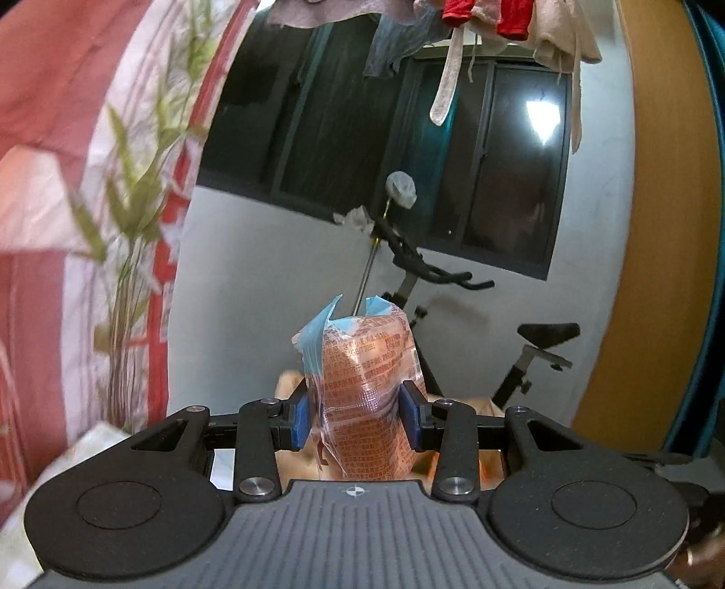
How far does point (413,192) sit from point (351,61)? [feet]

around 2.7 ft

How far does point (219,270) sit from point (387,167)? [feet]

around 3.9 ft

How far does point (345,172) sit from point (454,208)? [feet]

around 2.0 ft

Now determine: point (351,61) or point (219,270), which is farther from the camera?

point (351,61)

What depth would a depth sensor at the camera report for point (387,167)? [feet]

around 6.0 ft

